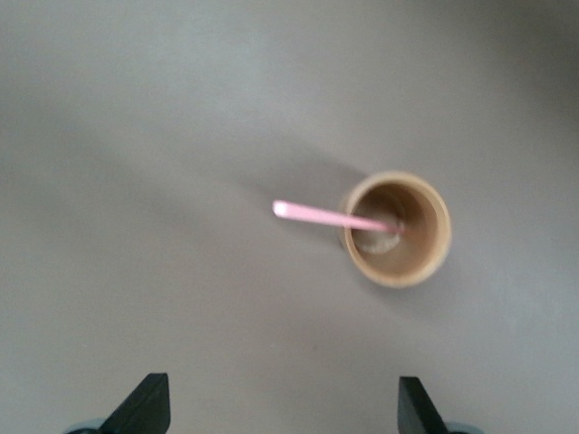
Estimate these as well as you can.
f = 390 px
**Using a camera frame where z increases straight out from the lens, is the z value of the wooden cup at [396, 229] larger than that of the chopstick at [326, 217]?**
yes

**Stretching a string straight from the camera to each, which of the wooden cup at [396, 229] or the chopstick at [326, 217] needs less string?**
the chopstick

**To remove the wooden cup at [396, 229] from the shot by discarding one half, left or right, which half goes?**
right

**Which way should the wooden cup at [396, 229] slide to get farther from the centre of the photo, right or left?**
right

